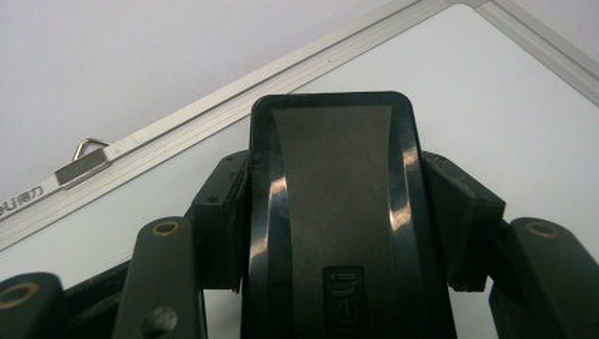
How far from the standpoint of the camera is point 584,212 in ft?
0.38

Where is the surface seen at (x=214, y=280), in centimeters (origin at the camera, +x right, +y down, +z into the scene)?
(-2.0, 2.6, 7.1)

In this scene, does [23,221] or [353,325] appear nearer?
[353,325]

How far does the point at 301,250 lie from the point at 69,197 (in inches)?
3.65

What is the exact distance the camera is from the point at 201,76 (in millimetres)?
147

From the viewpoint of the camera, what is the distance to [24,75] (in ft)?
0.49

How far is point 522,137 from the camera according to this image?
0.418 ft

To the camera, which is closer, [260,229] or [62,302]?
[62,302]

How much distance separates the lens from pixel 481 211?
6.1 centimetres

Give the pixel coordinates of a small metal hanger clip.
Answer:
(84, 161)

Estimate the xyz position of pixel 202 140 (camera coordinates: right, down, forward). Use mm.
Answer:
(-38, -12, 121)

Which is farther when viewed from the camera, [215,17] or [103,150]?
[215,17]

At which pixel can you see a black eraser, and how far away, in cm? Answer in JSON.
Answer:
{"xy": [329, 205], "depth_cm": 7.5}

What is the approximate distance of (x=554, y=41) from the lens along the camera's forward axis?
0.498ft

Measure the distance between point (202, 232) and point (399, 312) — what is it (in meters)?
0.05

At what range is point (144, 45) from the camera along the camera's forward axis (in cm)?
15.6

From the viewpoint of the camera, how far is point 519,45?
14.2 centimetres

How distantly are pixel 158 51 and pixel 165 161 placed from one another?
0.232 feet

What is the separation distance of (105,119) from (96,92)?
17 millimetres
